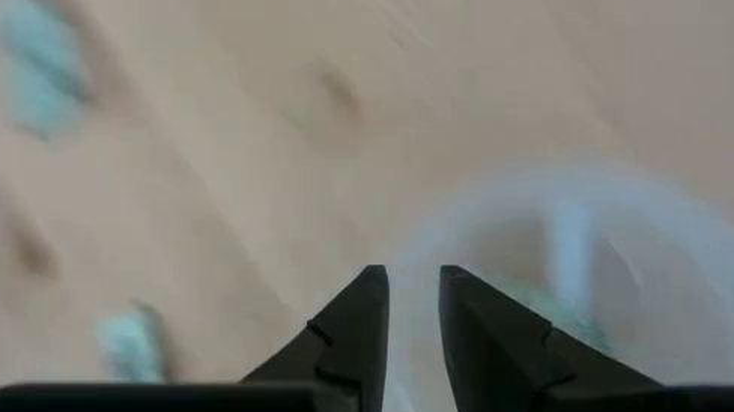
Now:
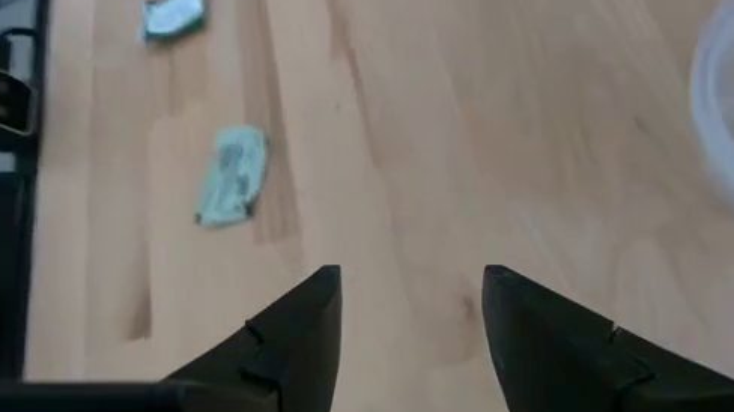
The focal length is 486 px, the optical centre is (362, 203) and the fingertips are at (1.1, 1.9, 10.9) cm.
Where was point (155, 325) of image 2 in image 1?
[60, 266]
